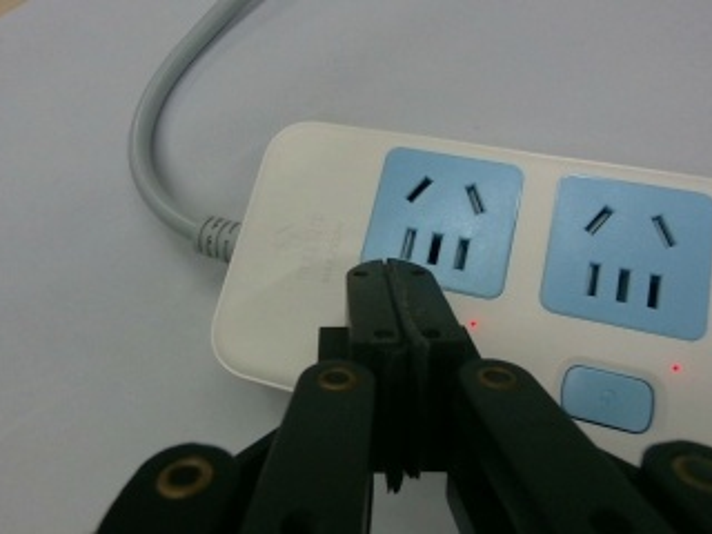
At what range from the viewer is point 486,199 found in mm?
117

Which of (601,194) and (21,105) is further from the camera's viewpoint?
(21,105)

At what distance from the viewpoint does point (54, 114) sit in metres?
0.181

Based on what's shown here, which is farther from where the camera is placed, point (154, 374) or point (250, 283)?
point (154, 374)

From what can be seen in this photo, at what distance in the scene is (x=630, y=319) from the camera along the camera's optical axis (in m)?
0.106

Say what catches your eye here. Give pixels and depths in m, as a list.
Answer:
- strip [310, 239]: 0.121 m

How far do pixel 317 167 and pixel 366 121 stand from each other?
4.4 centimetres

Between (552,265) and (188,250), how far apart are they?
11.1cm

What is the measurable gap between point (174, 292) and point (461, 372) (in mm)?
112

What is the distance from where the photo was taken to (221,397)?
0.144m

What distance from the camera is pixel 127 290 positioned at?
157 millimetres

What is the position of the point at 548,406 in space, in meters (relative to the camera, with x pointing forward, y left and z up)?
(0.065, -0.026, -0.019)

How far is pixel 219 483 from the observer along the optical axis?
2.16 inches

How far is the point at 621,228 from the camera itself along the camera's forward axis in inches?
4.36

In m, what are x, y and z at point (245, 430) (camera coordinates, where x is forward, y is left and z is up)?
(0.140, 0.032, -0.048)

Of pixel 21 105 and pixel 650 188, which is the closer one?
pixel 650 188

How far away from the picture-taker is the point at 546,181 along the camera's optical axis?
116mm
